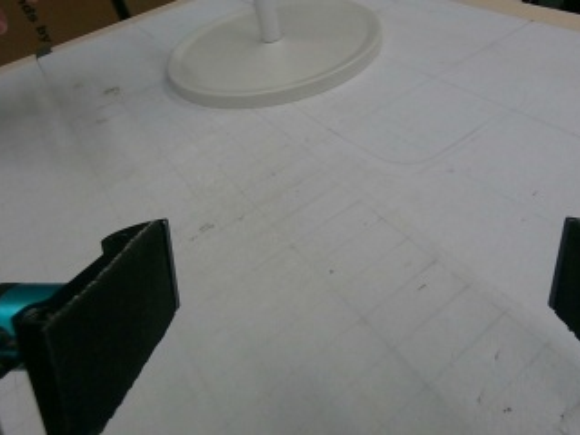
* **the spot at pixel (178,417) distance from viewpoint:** 16.2 centimetres
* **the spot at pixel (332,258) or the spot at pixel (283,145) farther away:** the spot at pixel (283,145)
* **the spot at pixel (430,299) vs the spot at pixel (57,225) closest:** the spot at pixel (430,299)
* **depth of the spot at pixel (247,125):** 30.3 centimetres
